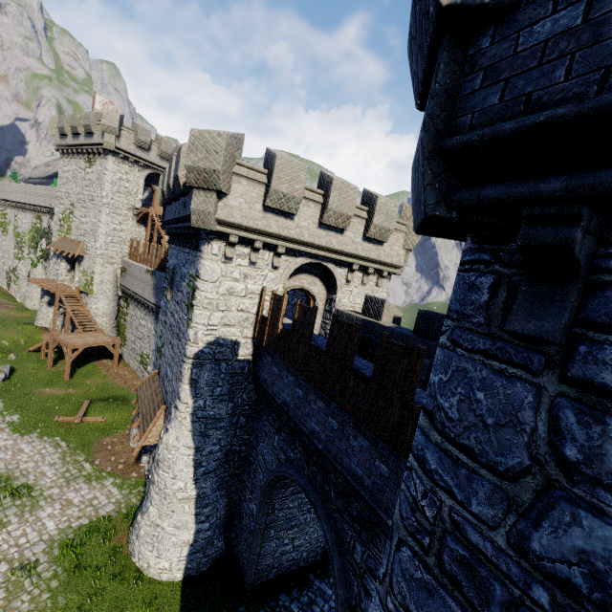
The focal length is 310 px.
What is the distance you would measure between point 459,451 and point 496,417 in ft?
1.51

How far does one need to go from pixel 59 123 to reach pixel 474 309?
4317 cm

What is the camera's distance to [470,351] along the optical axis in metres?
2.56

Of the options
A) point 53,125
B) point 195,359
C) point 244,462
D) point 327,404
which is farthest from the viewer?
point 53,125

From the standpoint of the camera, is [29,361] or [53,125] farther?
[53,125]

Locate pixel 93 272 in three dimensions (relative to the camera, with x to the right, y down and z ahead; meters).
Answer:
(-21.08, -3.36, 30.31)

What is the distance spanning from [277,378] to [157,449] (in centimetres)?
638

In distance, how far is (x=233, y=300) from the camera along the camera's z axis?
1224 centimetres

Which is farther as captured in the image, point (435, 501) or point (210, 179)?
point (210, 179)

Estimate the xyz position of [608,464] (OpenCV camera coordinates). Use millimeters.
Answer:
(1788, 935, 1808)

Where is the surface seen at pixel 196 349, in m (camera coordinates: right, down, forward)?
(-4.27, 1.70, 11.92)

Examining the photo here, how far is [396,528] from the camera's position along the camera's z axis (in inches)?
122

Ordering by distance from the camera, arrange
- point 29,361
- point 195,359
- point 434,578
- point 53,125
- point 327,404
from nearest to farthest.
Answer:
point 434,578 < point 327,404 < point 195,359 < point 29,361 < point 53,125

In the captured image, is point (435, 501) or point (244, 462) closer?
point (435, 501)

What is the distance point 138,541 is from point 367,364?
41.3ft

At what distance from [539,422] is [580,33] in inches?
93.7

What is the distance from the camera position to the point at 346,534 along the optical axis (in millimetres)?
8109

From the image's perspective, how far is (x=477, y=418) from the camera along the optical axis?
2461 mm

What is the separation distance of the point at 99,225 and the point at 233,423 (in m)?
26.8

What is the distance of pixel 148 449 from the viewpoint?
1812 cm

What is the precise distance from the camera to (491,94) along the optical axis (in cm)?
214

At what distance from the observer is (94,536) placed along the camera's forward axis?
44.0 feet

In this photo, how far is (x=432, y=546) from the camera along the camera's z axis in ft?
8.74
